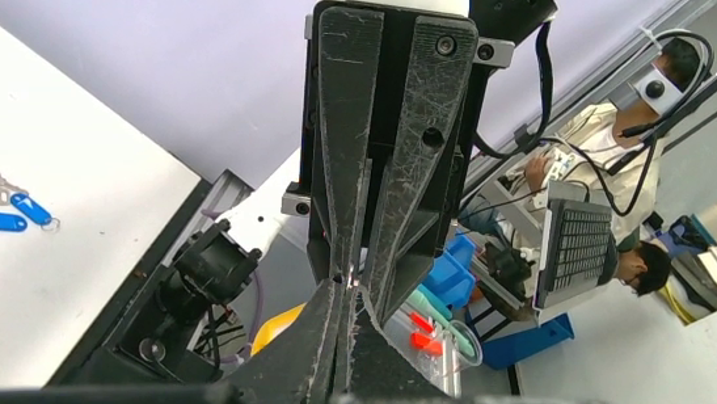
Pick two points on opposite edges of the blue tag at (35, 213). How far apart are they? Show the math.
True span ≈ 5.1 cm
Edge pixels: (12, 194), (49, 224)
Span in the image = √((49 - 12)² + (224 - 194)²) = 48 px
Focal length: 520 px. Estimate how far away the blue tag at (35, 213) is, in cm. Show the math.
Depth = focal length × true span / span in the image = 520 × 5.1 / 48 = 55.2 cm
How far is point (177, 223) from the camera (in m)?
0.73
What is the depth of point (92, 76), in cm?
80.6
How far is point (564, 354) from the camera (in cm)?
262.6
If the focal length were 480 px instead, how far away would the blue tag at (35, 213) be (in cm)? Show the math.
Depth = focal length × true span / span in the image = 480 × 5.1 / 48 = 51.0 cm
